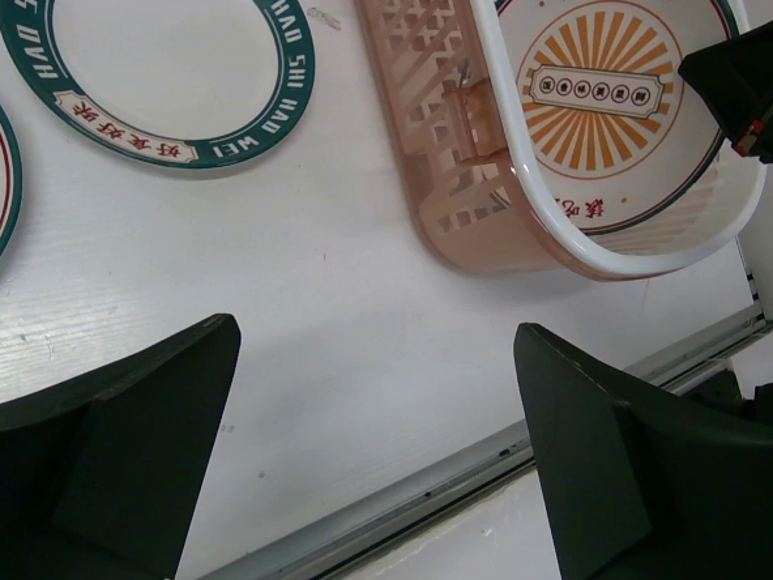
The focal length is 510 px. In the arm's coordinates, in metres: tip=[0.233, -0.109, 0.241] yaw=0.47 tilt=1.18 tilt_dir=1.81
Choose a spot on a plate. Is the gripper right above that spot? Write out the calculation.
Plate: pixel (175, 58)
Where the gripper would land: (217, 363)
Error right in the image ≈ -0.050 m
Error up in the image ≈ 0.209 m
Image right, in the arm's axes = (cos(yaw), sin(yaw)) = (cos(0.47), sin(0.47)) = (0.892, 0.453)
Image up, in the arm's axes = (-sin(yaw), cos(yaw)) = (-0.453, 0.892)
Move = error right × image right + error up × image up = -0.050 × (0.892, 0.453) + 0.209 × (-0.453, 0.892) = (-0.139, 0.164) m
Target = tip + move = (0.233, -0.109) + (-0.139, 0.164) = (0.094, 0.055) m
Distance to move = √((-0.139)² + 0.164²) = 0.215 m
Lined up (within 0.02 m)? 0.215 ≥ 0.02, so no
